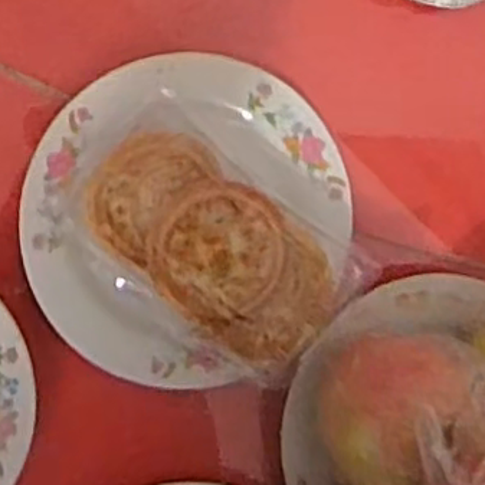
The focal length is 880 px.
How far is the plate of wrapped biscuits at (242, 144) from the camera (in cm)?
50.8
